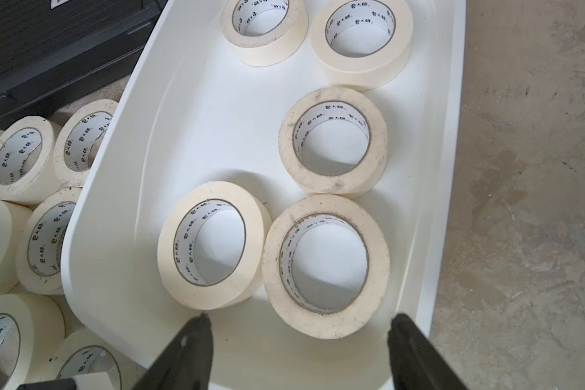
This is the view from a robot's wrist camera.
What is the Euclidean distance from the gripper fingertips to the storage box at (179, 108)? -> That's about 36.0 cm.
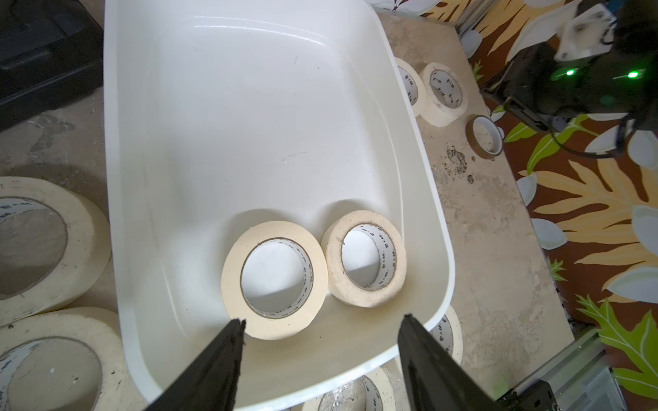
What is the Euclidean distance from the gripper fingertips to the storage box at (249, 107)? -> That's about 31.7 cm.
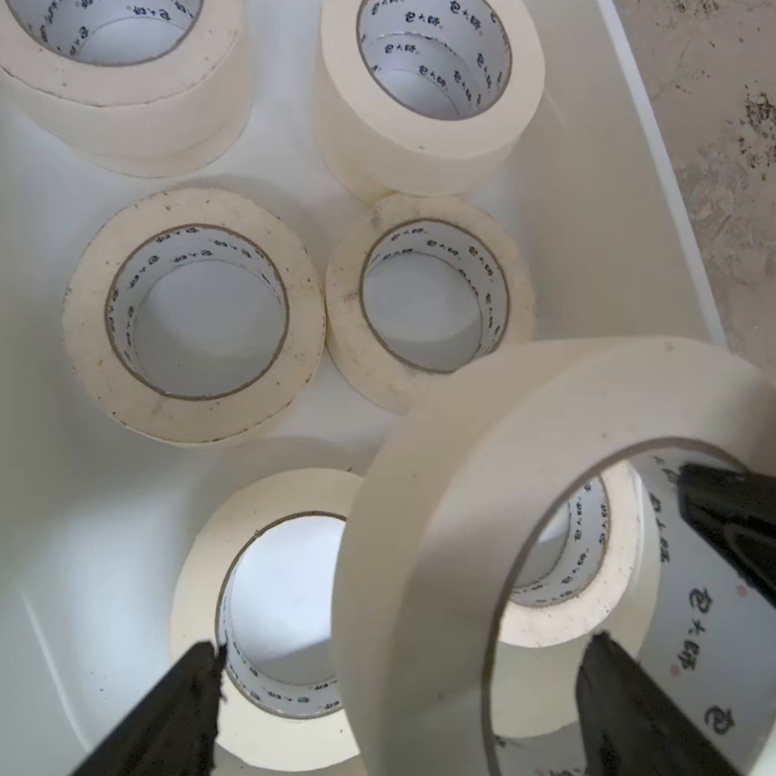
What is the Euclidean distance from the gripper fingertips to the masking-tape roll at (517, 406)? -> That's about 5.0 cm.
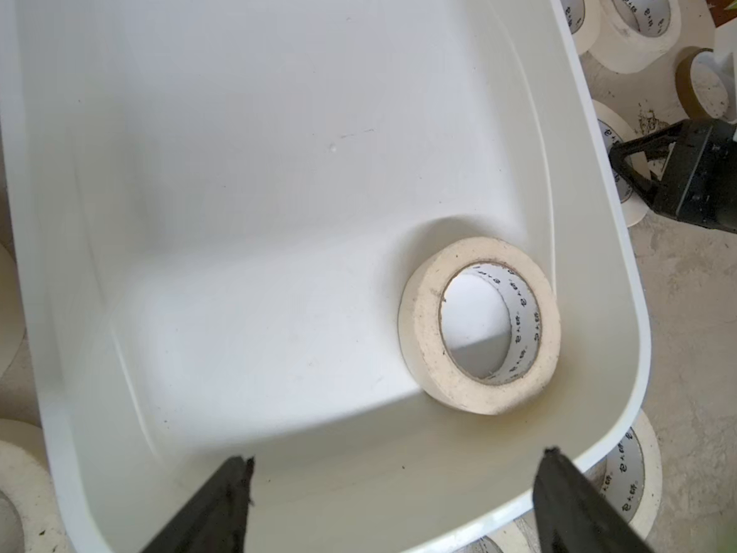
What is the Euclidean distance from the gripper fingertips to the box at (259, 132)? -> That's about 26.9 cm.
